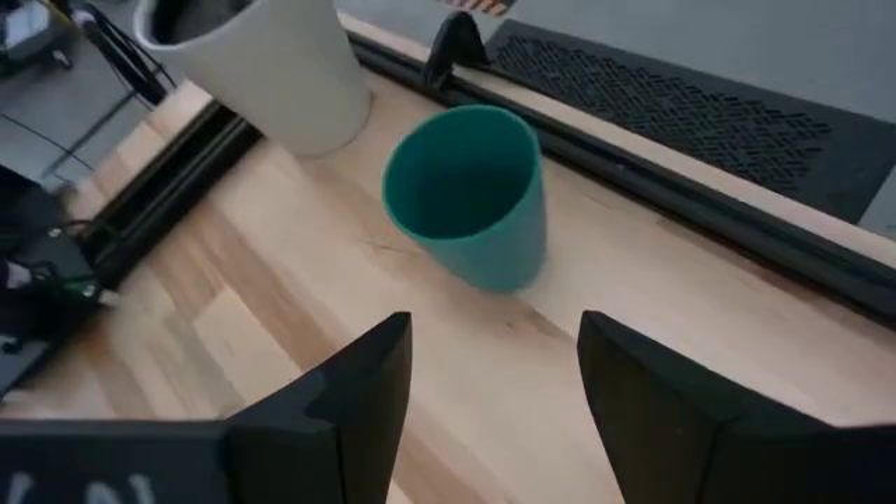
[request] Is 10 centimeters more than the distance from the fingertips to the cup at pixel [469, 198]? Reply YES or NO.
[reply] NO
